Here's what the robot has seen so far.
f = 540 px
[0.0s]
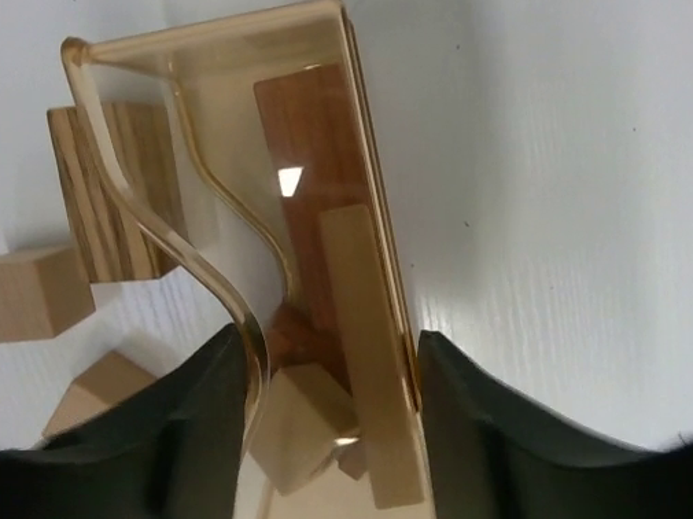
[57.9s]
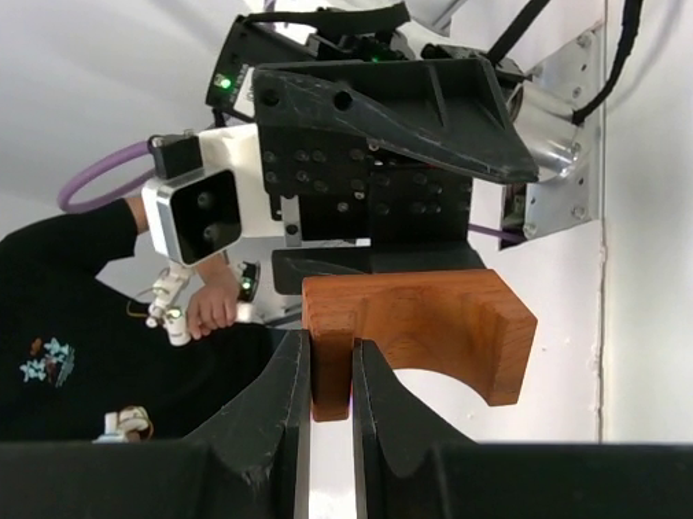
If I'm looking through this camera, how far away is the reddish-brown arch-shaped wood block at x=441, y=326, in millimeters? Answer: 159 mm
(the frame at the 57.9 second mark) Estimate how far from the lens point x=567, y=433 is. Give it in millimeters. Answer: 438 mm
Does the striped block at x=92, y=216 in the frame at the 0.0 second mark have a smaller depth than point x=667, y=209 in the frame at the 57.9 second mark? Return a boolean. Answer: True
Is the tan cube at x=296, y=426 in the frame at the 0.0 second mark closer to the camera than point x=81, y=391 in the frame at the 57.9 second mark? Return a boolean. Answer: True
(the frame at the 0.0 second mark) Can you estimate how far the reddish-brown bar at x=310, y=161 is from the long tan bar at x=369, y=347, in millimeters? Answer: 64 mm
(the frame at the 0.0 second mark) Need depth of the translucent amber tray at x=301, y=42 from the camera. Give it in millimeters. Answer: 182 mm
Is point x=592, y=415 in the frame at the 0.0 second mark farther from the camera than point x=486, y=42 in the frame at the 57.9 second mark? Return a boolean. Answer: False
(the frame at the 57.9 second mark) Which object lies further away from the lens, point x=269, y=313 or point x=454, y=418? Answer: Point x=269, y=313
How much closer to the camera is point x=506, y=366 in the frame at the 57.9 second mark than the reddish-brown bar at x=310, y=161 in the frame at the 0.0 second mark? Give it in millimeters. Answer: 27 mm
